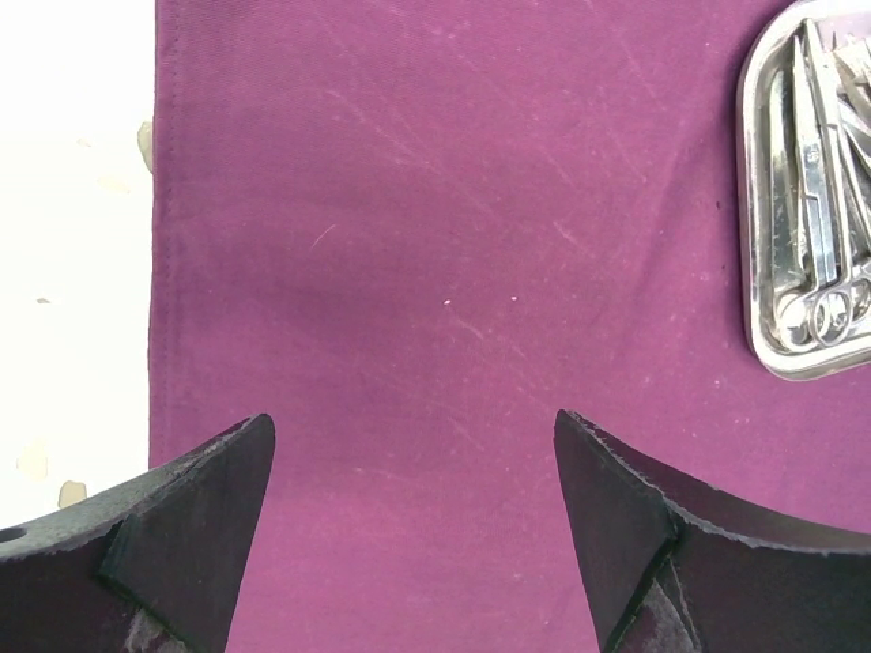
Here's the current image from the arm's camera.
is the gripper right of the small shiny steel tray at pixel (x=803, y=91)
No.

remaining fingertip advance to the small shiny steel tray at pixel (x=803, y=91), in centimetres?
About 13.5 cm, forward only.

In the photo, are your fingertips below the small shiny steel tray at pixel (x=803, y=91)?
Yes.

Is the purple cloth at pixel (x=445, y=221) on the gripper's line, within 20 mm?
Yes.

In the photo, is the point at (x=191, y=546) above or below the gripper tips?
In the photo, the point at (x=191, y=546) is below the gripper tips.

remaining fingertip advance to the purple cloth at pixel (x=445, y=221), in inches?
3.5 in more.

